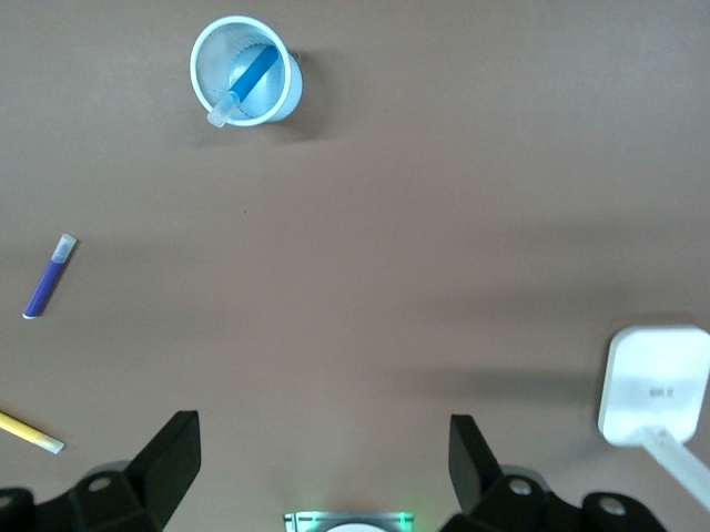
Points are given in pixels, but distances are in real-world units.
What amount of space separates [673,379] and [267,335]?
522mm

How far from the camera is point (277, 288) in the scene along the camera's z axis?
1.772ft

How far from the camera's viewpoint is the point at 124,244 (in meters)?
0.530

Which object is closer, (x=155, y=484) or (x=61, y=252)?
(x=155, y=484)

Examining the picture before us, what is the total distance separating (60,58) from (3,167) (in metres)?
0.152

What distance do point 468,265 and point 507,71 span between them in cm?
21.9

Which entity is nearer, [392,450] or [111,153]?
[111,153]

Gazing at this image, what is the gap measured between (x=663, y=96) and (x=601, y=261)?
18.8 centimetres

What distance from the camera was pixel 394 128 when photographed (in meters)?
0.478

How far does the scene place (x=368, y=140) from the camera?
0.482 metres

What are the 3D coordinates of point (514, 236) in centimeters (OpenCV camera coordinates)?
(18.5, -3.7, 50.8)

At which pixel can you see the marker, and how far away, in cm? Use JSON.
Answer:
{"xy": [252, 75], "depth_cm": 41.4}

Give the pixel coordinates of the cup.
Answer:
(284, 90)

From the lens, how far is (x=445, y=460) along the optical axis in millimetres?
608

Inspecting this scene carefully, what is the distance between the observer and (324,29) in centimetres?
45.1

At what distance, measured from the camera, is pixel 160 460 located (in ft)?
0.389

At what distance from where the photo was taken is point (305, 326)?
554 mm

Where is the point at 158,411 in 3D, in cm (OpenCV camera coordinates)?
(-28.2, 20.4, 60.2)
